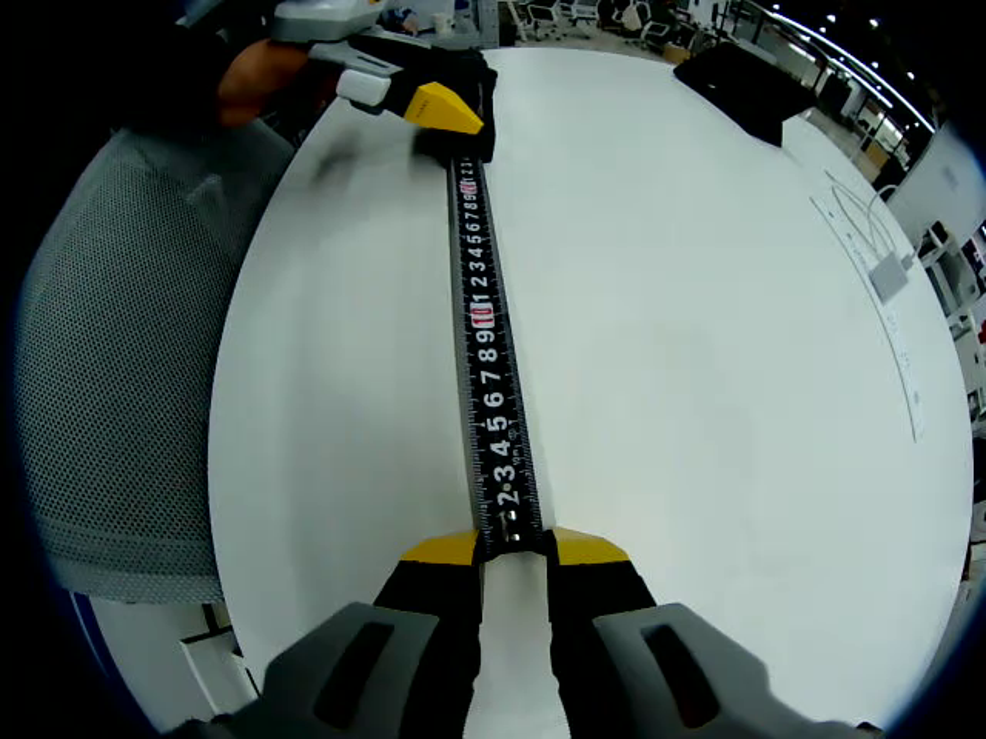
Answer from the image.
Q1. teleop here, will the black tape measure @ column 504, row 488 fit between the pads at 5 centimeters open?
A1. Yes.

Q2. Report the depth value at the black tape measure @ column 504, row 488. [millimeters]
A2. 120

